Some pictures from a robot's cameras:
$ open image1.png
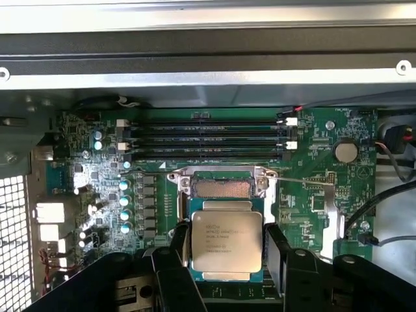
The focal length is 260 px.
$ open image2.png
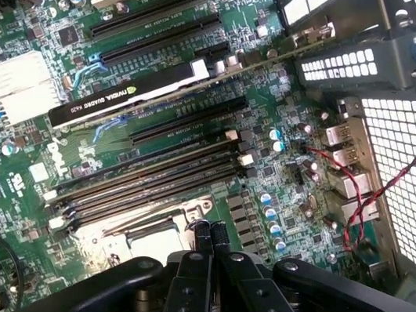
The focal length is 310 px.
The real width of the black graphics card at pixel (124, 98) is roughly 1.1 cm.
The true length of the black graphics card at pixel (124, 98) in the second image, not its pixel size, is 8.7 cm.
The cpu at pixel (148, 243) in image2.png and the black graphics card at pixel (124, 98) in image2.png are 13.0 cm apart.
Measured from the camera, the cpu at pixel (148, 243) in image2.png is 23.9 cm away.
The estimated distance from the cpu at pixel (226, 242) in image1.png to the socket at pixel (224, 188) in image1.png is 9.8 cm.
